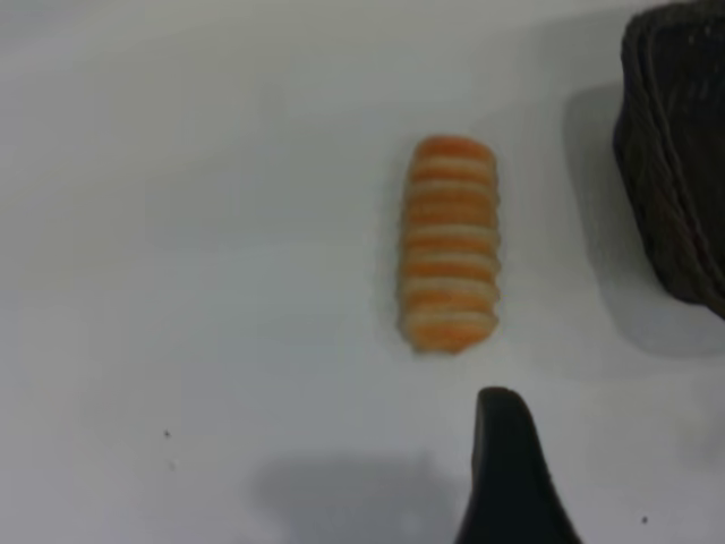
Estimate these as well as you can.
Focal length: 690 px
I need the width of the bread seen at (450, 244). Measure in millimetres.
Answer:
64 mm
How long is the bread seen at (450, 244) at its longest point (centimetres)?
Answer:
15 cm
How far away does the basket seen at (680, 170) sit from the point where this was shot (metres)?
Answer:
0.41 m
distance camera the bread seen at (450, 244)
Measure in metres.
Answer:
0.44 m
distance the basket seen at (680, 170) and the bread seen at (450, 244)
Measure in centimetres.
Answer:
14 cm
